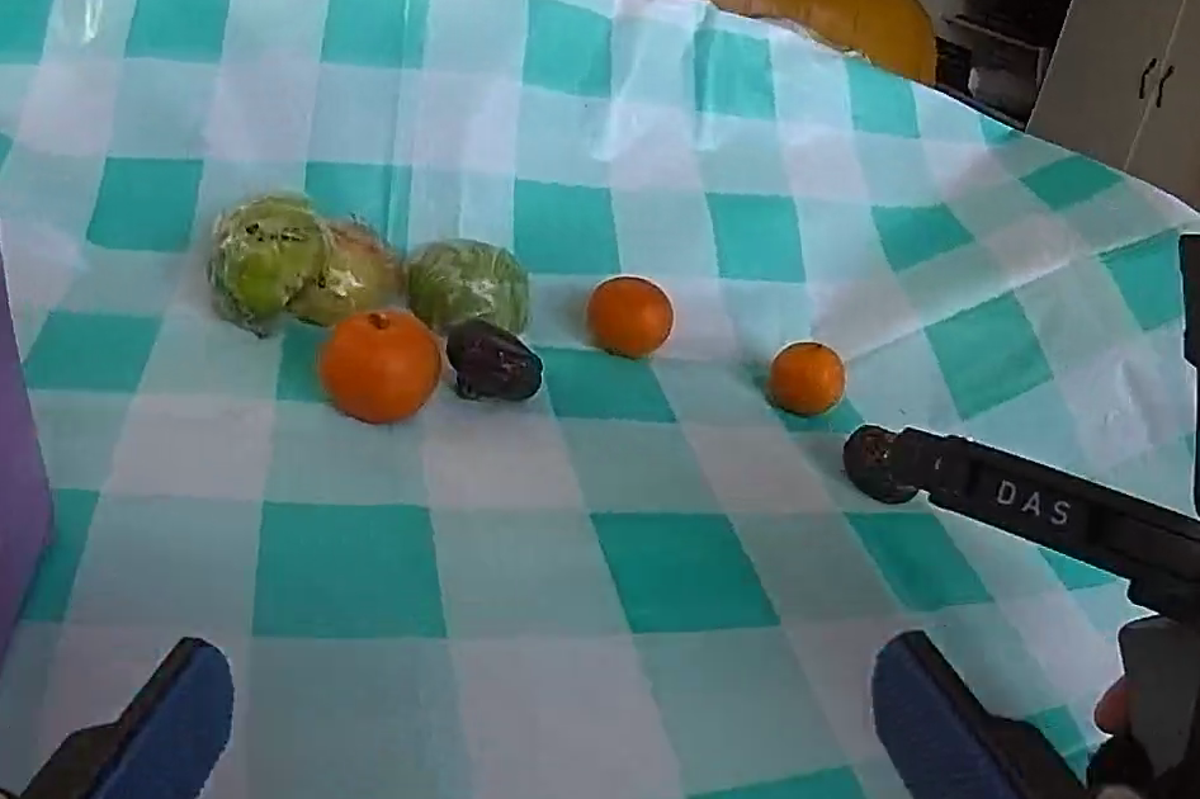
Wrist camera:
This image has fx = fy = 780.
<question>the small orange at (x=378, y=362) how wide
(in inches) Leave out the unit.</question>
<answer>1.8</answer>
<question>what's the real distance the dark brown wrinkled fruit at (x=864, y=458) to the small orange at (x=378, y=362)
(in inches) Leave out the unit.</question>
<answer>8.3</answer>
<question>the dark brown wrinkled fruit at (x=864, y=458) or the small orange at (x=378, y=362) nearer to camera</question>
<answer>small orange</answer>
